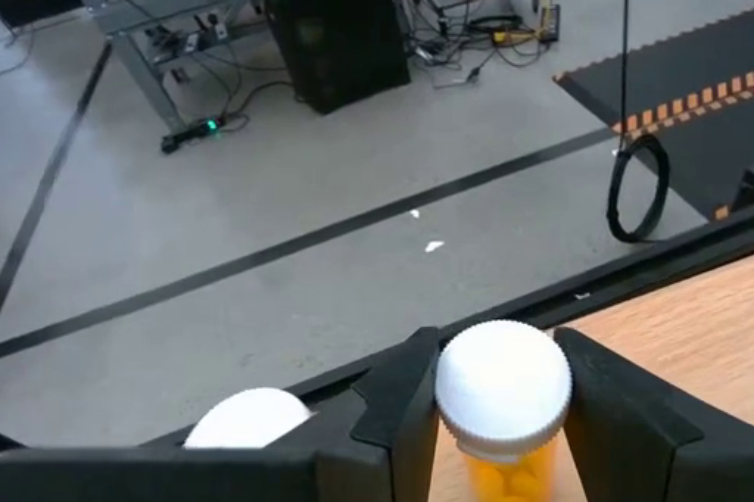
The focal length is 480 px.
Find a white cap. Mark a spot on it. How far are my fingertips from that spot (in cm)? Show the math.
Where the fingertips would meet: pixel (492, 353), depth ≈ 11.0 cm
White cap: pixel (501, 377), depth ≈ 8.6 cm
Ahead = object depth - fingertip depth = 8.6 - 11.0 = -2.4 cm
Right of the fingertips ≈ -0.1 cm
Down from the fingertips ≈ 0.0 cm
Straight-line distance = sqrt(ahead^2 + right^2 + down^2) = sqrt((-2.4)^2 + (-0.1)^2 + 0.0^2) = 2.4 cm
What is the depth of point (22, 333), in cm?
148.1
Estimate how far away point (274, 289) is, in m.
1.423
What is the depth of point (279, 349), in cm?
127.5
